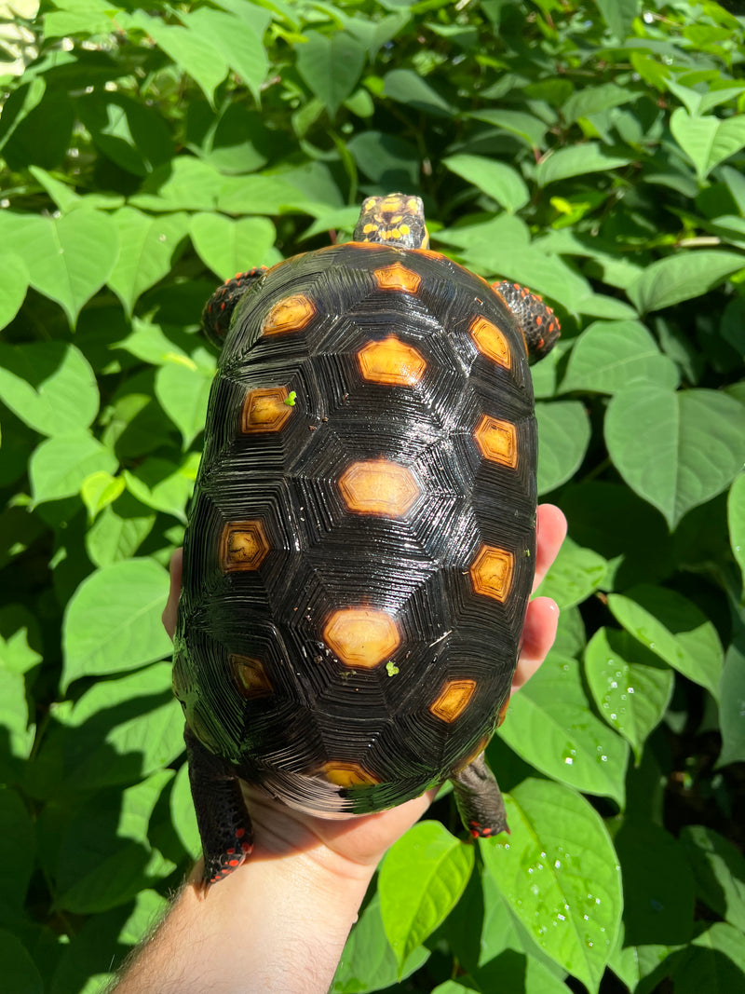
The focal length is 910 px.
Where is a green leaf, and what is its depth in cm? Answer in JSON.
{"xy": [420, 885], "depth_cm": 40.3}
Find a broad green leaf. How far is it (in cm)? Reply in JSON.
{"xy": [564, 731], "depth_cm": 43.6}
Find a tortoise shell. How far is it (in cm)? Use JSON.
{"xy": [358, 532], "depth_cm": 35.4}
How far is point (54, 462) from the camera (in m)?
0.469
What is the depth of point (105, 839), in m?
0.453
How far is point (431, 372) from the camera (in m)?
0.383
